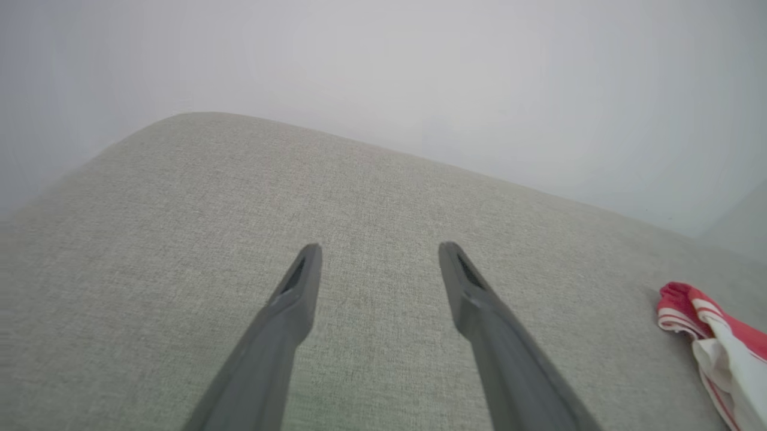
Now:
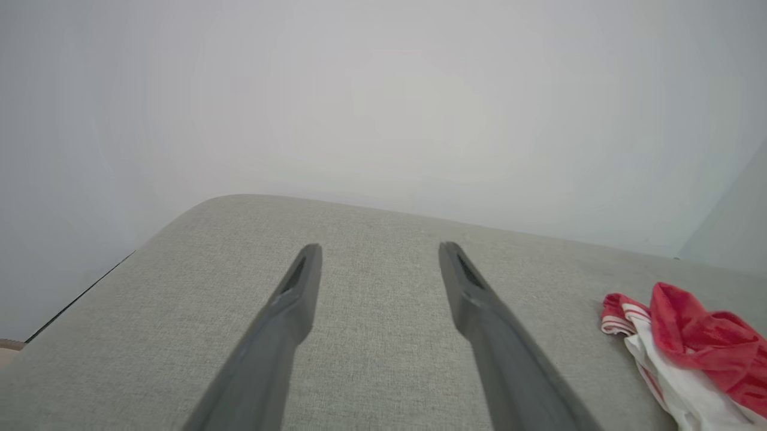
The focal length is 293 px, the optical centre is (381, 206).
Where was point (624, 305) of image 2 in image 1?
[696, 301]
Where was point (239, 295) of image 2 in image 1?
[200, 243]
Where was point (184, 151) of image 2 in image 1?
[149, 51]
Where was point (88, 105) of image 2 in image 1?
out of view
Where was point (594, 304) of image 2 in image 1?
[646, 290]
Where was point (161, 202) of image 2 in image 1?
[124, 116]
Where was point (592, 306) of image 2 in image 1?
[644, 292]
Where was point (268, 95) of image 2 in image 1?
out of view
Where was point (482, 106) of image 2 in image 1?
[530, 31]
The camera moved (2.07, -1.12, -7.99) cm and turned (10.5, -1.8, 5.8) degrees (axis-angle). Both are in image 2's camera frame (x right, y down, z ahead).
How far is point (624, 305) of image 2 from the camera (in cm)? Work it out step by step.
Same point in image 1: (696, 301)
Lens distortion: too large to triangulate
Estimated depth ≈ 26.5 cm
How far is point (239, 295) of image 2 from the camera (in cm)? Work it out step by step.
Same point in image 1: (200, 243)
Lens distortion: small
Corrected for the turn = (200, 243) rotated by (-10.5, 1.8, -5.8) degrees = (212, 317)
Disparity in x = 212 - 239 = -27 px
Pixels from centre = 212 - 381 = -169 px
Depth = (focal length · move right - pixels from centre · move ahead) / disparity = (293 · 2.07 - (-169) · (-7.99)) / (-27) = (606.51 - 1350.31) / (-27) = -743.8 / (-27) = 27.5 cm
